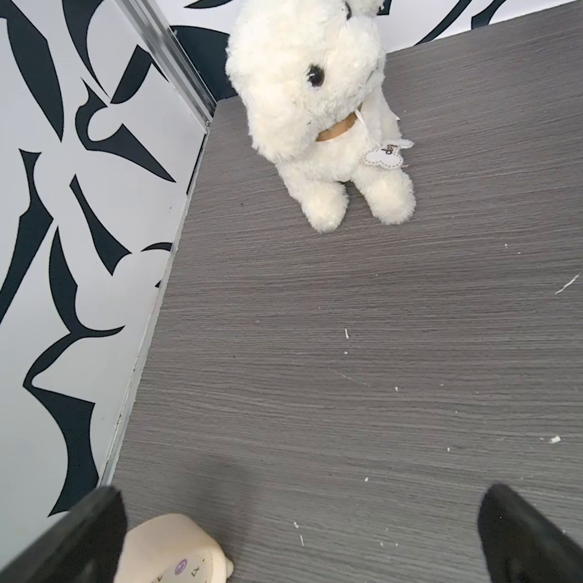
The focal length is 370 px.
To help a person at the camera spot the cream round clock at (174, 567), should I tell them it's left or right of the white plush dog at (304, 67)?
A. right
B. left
B

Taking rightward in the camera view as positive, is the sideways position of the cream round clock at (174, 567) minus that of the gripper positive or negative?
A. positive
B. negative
B

